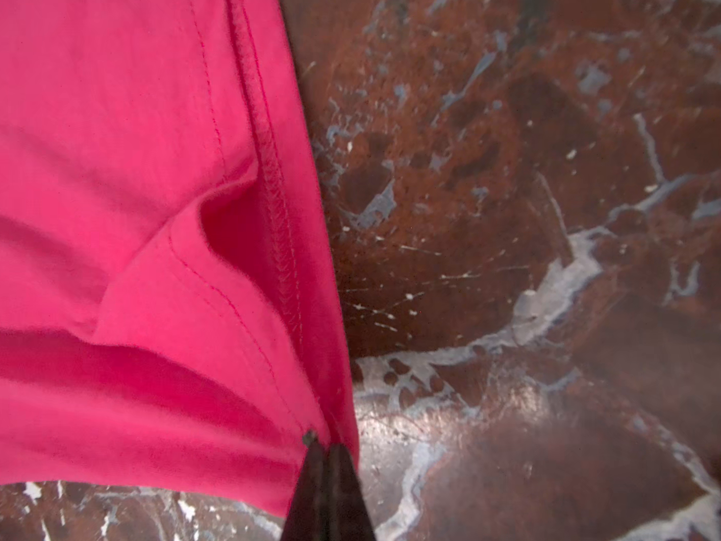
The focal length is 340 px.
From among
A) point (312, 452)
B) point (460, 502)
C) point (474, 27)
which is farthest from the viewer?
point (460, 502)

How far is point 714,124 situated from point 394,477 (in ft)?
0.464

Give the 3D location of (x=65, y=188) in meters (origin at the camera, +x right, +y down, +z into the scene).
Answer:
(-0.114, -0.030, 0.120)

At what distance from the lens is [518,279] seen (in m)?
0.117

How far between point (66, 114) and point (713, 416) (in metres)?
0.237

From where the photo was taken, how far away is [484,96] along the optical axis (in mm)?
110

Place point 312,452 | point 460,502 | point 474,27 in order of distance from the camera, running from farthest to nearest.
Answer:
point 460,502 → point 474,27 → point 312,452

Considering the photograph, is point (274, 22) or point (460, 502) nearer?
point (274, 22)

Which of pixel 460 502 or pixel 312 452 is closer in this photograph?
pixel 312 452

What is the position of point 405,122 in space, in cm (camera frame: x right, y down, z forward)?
(1.4, -4.5, 11.3)

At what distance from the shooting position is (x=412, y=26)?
109mm

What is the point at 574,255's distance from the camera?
11.5cm

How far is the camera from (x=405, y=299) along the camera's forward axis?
121 millimetres

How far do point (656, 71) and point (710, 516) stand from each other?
128mm

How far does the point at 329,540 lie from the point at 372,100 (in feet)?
0.363

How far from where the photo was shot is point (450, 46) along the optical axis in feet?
0.357

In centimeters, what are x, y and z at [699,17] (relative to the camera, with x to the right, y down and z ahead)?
(9.1, -6.5, 10.3)

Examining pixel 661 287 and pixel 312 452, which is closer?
pixel 312 452

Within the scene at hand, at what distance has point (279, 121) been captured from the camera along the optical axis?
11.2 cm

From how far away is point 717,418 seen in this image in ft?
0.387

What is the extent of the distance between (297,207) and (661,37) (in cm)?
11.3

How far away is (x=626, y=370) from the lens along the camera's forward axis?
0.118 m

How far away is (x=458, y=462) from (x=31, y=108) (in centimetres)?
20.2
